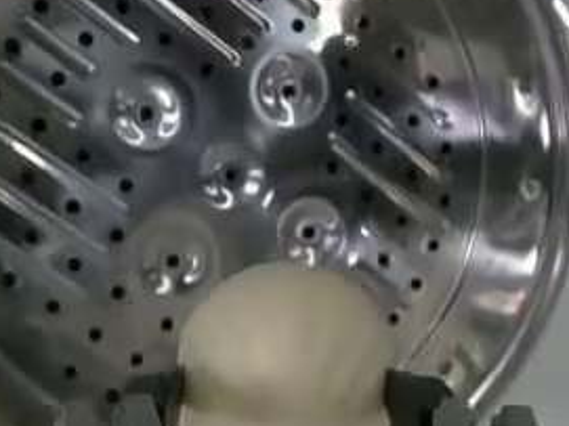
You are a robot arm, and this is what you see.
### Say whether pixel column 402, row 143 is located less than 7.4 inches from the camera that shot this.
no

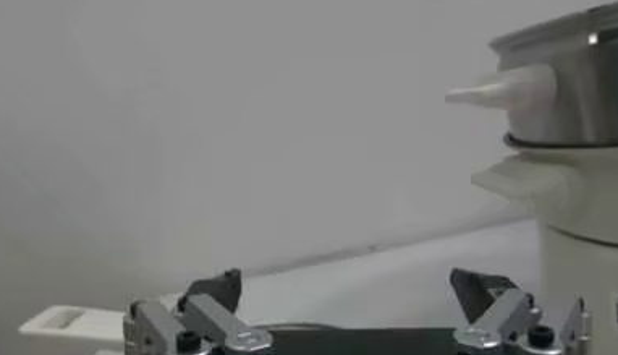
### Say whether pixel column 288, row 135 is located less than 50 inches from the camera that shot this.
yes

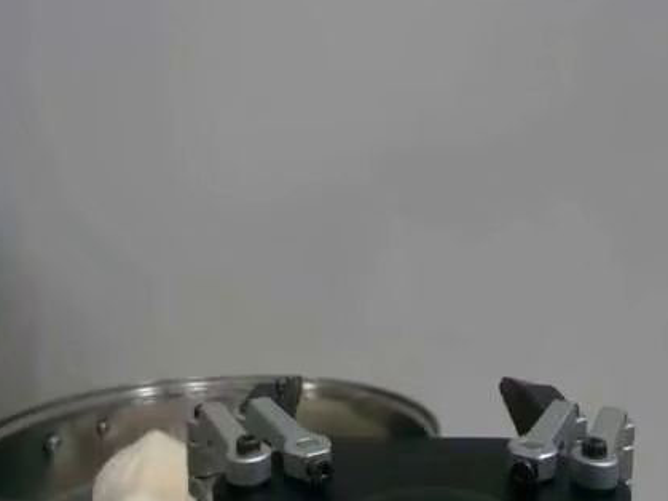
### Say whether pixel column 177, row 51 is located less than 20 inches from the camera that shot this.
no

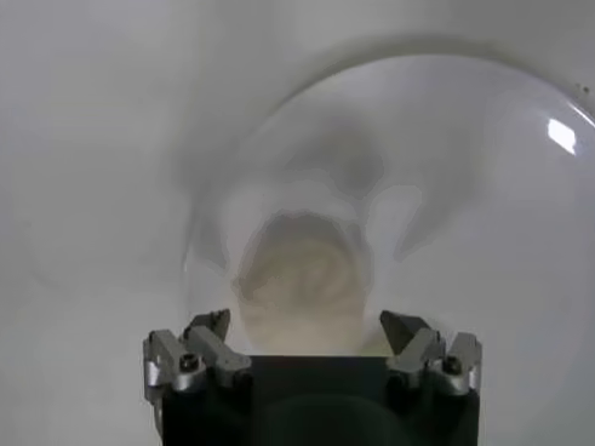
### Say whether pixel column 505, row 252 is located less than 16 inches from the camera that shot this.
yes

